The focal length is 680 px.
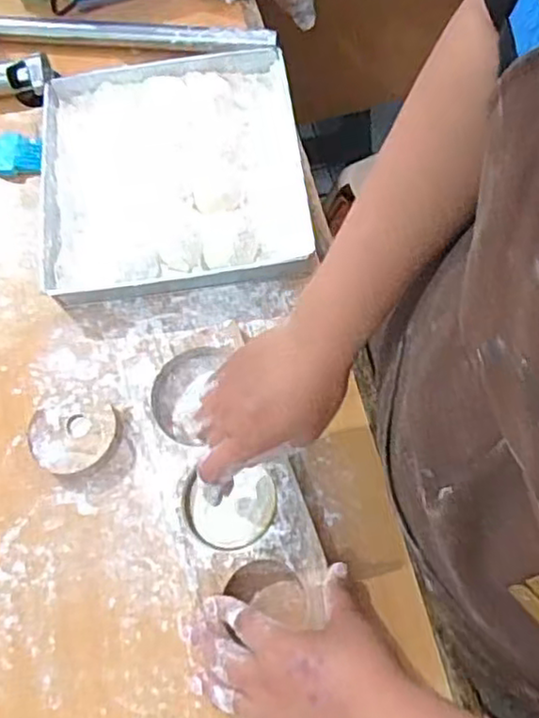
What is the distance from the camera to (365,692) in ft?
1.261

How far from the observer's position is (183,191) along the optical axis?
1.910 ft

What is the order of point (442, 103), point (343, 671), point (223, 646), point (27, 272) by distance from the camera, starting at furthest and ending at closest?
point (27, 272) → point (223, 646) → point (343, 671) → point (442, 103)

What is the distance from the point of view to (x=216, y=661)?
0.453m

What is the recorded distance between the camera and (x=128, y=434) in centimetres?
54.5

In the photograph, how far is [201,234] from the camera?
1.866 feet

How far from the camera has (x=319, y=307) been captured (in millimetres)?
421

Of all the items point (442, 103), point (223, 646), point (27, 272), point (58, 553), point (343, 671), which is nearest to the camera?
point (442, 103)

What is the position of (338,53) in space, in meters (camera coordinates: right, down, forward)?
(0.112, -0.497, 1.046)

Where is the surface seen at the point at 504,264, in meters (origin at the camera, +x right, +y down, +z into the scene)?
(0.075, -0.031, 0.211)

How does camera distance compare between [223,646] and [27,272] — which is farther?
[27,272]

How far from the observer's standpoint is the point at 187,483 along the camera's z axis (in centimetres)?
51.2

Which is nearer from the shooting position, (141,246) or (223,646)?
(223,646)

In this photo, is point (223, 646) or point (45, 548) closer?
point (223, 646)

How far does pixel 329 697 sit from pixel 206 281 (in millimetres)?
321

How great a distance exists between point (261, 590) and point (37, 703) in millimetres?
166

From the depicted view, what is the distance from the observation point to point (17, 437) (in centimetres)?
54.9

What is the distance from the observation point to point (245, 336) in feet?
1.858

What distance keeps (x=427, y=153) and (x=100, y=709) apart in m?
0.421

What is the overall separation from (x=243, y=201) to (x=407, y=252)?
0.236 meters

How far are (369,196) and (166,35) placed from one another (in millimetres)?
380

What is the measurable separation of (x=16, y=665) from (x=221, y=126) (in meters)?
0.464

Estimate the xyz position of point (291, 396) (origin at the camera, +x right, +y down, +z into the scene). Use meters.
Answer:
(0.014, 0.022, 0.426)
